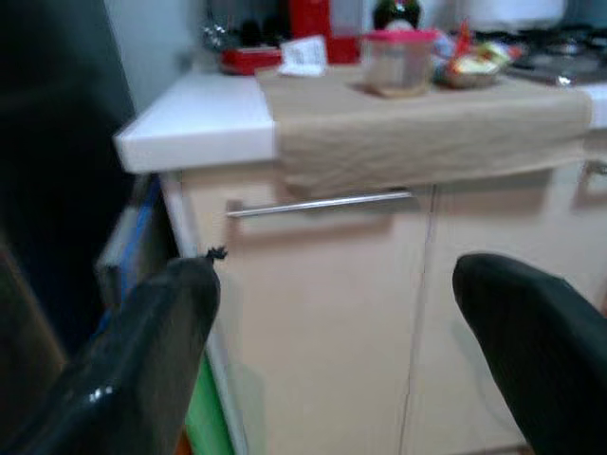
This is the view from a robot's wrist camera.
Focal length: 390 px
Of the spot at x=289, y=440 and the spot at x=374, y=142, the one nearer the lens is the spot at x=374, y=142.
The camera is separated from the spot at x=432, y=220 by 48 cm.
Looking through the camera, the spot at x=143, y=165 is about 39 cm away.
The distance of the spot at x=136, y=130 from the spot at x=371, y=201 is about 26 cm.
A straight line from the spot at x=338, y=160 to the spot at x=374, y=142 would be 4 cm long.
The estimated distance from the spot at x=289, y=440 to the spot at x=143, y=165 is 56 cm.
